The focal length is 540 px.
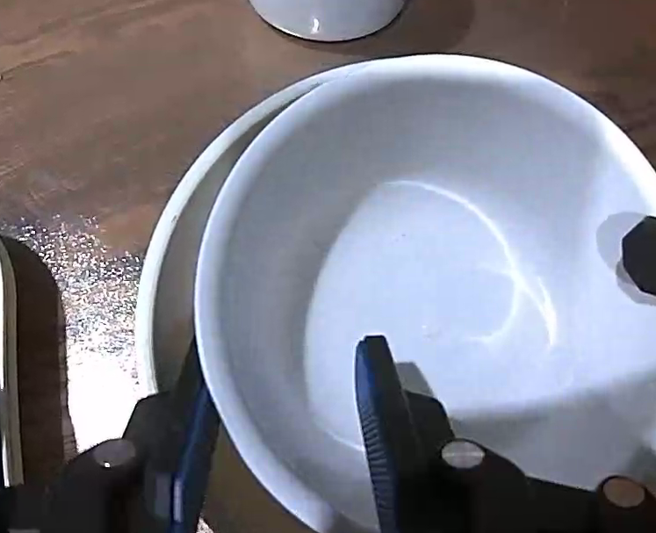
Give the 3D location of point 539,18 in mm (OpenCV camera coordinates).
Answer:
(107, -121, 233)

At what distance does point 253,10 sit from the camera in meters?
0.224

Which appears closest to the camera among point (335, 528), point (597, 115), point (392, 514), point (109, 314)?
point (392, 514)

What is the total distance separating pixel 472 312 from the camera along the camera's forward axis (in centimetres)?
15.2

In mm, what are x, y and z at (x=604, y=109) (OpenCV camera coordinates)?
(127, -68, 215)

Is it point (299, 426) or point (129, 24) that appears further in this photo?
point (129, 24)

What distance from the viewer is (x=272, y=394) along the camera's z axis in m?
0.125

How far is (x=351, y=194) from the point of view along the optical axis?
150mm

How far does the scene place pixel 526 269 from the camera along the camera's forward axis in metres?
0.153

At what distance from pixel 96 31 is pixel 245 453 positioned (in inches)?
8.21

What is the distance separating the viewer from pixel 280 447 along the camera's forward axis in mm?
107

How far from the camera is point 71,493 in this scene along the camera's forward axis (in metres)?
0.069

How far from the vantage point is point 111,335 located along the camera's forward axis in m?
0.171

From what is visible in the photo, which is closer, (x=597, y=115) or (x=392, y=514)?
(x=392, y=514)

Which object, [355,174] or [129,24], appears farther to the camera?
[129,24]

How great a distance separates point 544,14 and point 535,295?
164 millimetres

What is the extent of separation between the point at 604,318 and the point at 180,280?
111 millimetres

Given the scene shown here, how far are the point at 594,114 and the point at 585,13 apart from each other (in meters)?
0.163

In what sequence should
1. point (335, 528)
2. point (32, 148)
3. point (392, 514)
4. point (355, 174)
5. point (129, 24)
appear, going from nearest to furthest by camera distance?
point (392, 514) < point (335, 528) < point (355, 174) < point (32, 148) < point (129, 24)

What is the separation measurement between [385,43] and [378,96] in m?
0.107

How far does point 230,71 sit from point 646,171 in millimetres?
164

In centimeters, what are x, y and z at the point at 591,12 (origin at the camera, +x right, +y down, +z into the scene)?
(14.2, -13.0, 23.8)

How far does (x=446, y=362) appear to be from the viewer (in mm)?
148
